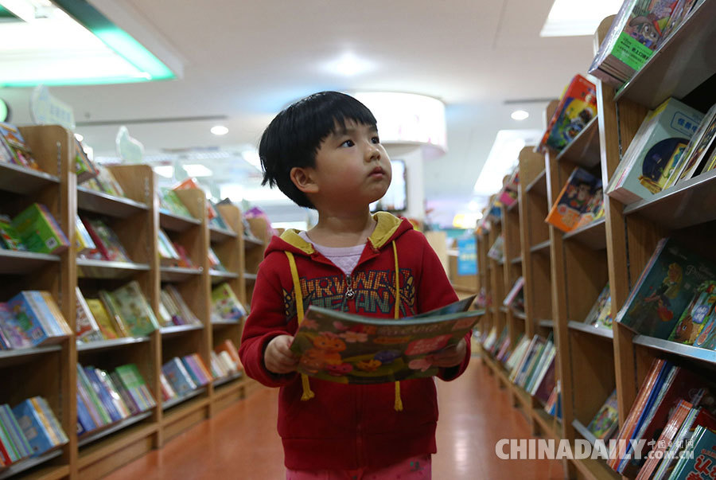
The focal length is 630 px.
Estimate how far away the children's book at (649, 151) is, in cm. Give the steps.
Opposite edges: (683, 103), (622, 203)
Actual span ≈ 32.4 cm
Span in pixels = sqrt((683 - 622)^2 + (203 - 103)^2) = 117 px
Distance = focal length * actual span / span in pixels = 630 * 32.4 / 117 = 174.5 cm
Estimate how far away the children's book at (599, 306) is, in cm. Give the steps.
Opposite edges: (608, 282), (605, 327)
Actual span ≈ 18.8 cm
Span in pixels = sqrt((608 - 605)^2 + (327 - 282)^2) = 45 px
Distance = focal length * actual span / span in pixels = 630 * 18.8 / 45 = 263.2 cm
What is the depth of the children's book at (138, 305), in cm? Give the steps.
Opposite edges: (122, 286), (148, 335)
Actual span ≈ 33.3 cm
Span in pixels = sqrt((148 - 122)^2 + (335 - 286)^2) = 55 px
Distance = focal length * actual span / span in pixels = 630 * 33.3 / 55 = 381.4 cm
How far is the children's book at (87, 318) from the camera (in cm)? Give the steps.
Opposite edges: (77, 286), (87, 341)
Actual span ≈ 26.7 cm
Span in pixels = sqrt((87 - 77)^2 + (341 - 286)^2) = 56 px
Distance = focal length * actual span / span in pixels = 630 * 26.7 / 56 = 300.4 cm
